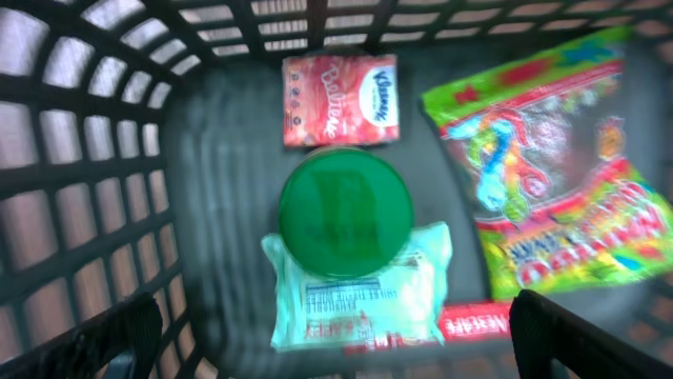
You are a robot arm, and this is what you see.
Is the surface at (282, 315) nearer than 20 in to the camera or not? yep
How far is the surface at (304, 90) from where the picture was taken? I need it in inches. Roughly 8.2 in from the viewpoint.
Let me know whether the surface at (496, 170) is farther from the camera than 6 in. yep
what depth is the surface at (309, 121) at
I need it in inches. 8.4 in from the camera.
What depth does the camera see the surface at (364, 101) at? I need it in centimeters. It's about 21.5 cm away.
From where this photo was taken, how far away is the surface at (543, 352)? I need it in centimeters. 7.5 cm from the camera.
